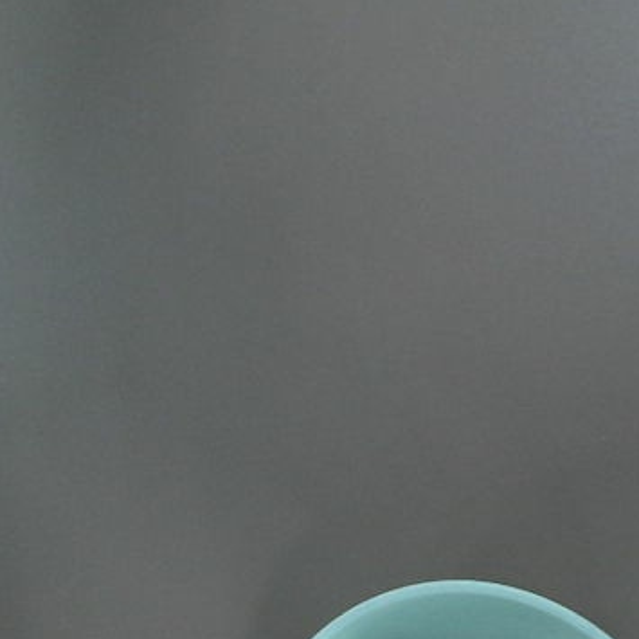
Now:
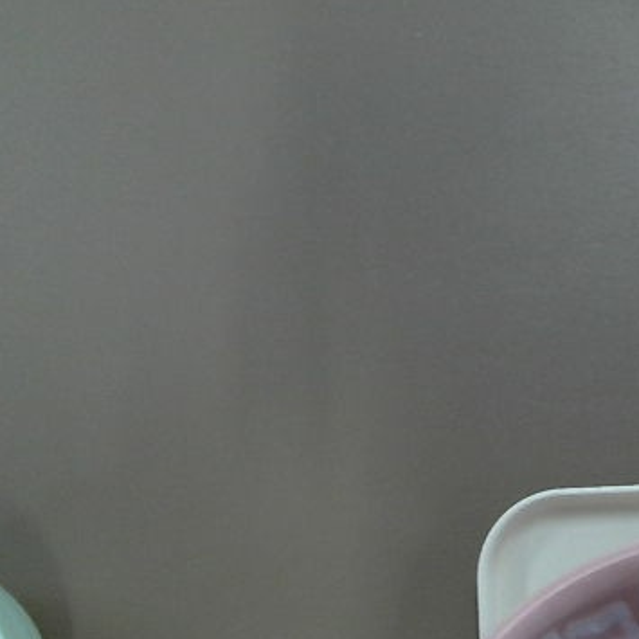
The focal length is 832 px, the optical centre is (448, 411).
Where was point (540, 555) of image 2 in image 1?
out of view
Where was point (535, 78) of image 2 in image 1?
out of view
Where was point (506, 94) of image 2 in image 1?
out of view
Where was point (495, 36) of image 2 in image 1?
out of view
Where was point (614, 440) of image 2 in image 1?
out of view
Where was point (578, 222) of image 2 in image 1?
out of view
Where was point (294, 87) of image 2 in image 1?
out of view
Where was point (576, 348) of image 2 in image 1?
out of view
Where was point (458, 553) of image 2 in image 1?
out of view
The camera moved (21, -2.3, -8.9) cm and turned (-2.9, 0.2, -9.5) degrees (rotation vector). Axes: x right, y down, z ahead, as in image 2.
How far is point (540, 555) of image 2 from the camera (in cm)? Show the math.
Same point in image 1: out of view, so can't triangulate
Estimated depth ≈ 33.6 cm
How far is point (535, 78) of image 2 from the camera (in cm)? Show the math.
Same point in image 1: out of view, so can't triangulate
Estimated depth ≈ 36.6 cm
